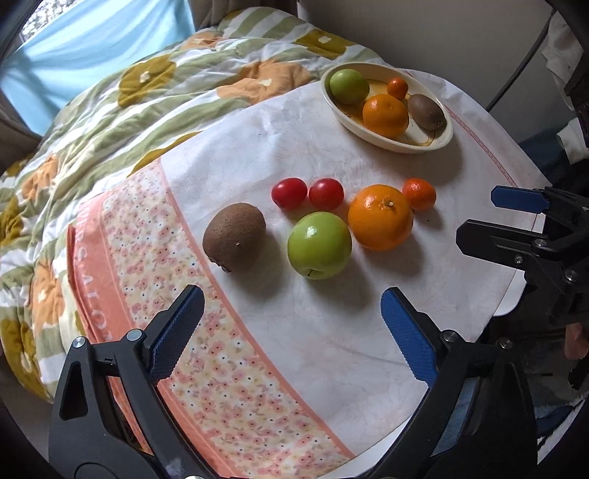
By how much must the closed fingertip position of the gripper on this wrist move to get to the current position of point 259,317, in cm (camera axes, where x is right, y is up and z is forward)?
(-3.0, -4.7, 5.7)

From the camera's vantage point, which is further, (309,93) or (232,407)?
(309,93)

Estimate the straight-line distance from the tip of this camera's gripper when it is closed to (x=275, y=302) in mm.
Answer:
72

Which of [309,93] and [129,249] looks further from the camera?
[309,93]

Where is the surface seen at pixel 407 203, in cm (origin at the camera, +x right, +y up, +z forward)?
(10.2, 2.0, 18.3)

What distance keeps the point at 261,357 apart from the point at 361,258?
13.1cm

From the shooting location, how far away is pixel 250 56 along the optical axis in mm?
602

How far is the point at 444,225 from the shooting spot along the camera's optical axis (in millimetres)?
222

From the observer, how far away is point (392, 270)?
0.667 ft

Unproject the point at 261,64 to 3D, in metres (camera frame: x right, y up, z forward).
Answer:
(-0.104, 0.528, 0.603)

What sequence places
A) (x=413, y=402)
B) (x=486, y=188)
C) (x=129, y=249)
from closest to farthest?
(x=413, y=402)
(x=129, y=249)
(x=486, y=188)

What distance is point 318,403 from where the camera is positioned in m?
0.16

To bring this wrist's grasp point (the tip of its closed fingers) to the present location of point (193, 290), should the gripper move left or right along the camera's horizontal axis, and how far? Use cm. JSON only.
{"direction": "left", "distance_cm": 4.9}

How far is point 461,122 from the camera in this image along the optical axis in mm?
298

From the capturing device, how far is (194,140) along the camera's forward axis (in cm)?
26.5

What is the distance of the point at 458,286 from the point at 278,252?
201 mm

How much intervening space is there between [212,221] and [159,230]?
0.277ft

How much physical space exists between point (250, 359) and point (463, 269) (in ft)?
0.80

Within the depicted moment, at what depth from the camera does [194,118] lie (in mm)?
504

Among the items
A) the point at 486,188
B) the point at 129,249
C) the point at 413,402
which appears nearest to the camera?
the point at 413,402

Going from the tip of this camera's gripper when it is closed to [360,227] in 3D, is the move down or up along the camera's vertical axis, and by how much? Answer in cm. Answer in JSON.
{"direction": "up", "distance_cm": 3.3}

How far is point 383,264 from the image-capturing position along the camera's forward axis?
206 millimetres

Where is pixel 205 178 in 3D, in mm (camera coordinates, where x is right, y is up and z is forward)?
(-99, 52, 239)

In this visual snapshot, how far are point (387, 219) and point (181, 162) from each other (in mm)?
238

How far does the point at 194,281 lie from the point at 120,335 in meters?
0.12

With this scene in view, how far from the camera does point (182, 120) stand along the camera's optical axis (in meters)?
0.50
